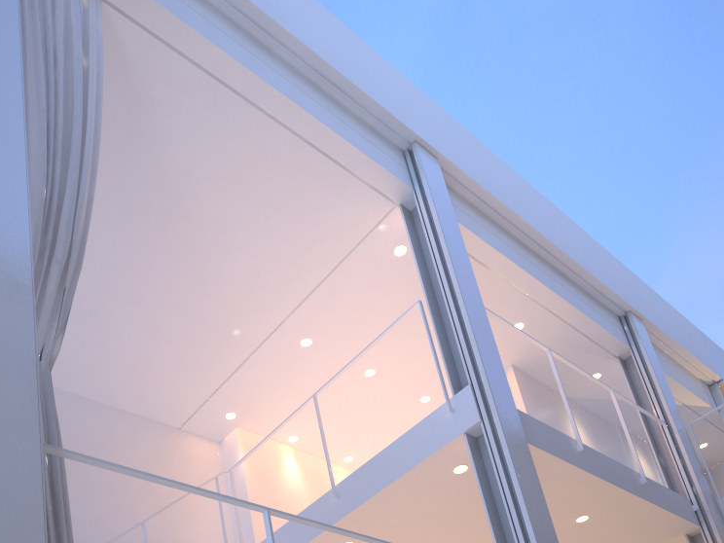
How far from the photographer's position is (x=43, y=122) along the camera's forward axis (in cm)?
236

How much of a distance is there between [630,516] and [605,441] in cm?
138

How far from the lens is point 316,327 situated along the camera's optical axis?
425 centimetres

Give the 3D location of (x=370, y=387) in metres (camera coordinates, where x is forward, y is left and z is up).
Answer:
(4.67, -0.05, -0.60)

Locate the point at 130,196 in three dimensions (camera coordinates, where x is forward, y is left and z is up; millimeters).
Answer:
(3534, 911, 278)

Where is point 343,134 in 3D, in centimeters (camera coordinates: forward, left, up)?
(360, 8, 48)

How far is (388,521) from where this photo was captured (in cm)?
340

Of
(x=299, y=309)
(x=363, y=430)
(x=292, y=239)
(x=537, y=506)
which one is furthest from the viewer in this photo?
(x=363, y=430)

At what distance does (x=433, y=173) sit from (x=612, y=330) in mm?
1607

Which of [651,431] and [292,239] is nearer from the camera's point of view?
[292,239]

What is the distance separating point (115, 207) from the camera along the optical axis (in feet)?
11.7

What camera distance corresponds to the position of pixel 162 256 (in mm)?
3758

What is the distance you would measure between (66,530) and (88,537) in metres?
2.32

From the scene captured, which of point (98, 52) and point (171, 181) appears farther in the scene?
point (171, 181)

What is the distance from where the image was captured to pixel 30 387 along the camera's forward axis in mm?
1547

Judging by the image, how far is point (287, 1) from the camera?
3687mm

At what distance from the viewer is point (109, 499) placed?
12.7 ft

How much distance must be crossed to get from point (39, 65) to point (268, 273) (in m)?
1.57

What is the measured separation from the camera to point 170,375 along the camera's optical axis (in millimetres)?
4261

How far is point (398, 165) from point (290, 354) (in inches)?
41.9

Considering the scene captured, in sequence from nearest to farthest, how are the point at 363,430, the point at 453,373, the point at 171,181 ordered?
the point at 453,373 < the point at 171,181 < the point at 363,430

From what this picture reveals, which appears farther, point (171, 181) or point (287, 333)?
point (287, 333)

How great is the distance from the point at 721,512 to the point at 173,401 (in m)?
2.98
